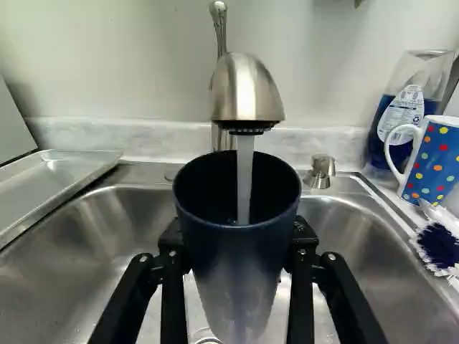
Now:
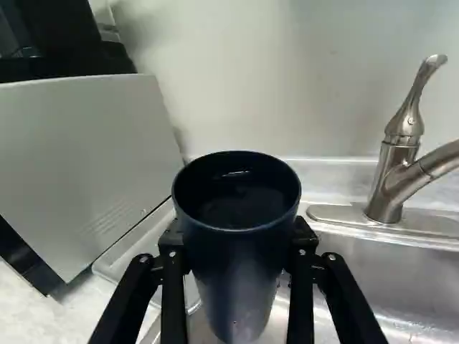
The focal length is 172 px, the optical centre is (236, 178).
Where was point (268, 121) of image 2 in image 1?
[127, 80]
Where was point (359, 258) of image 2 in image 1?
hidden
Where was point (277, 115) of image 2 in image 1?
[136, 74]
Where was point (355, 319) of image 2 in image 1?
on the gripper
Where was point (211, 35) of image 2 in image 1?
out of view
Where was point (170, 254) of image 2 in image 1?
on the gripper
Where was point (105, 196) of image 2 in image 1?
out of view
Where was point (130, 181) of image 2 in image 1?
out of view
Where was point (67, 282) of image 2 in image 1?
out of view
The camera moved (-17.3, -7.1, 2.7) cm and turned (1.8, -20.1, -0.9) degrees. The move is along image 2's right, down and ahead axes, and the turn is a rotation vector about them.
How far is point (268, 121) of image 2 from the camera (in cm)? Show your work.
Match in image 1: (127, 80)
Lens distortion: small
Corrected for the turn = (127, 80) rotated by (-1.8, 20.1, 0.9) degrees = (201, 98)
Shift in x = 201 - 268 = -67 px
Pixels from centre = 201 - 236 = -35 px
Depth = (focal length · move right - pixels from centre · move ahead) / shift = (172 · (-17.3) - (-35) · 2.7) / (-67) = (-2975.6 - (-94.5)) / (-67) = -2881.1 / (-67) = 43.0 cm
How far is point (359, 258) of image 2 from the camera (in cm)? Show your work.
Match in image 1: hidden, so can't triangulate
Estimated depth ≈ 32.4 cm
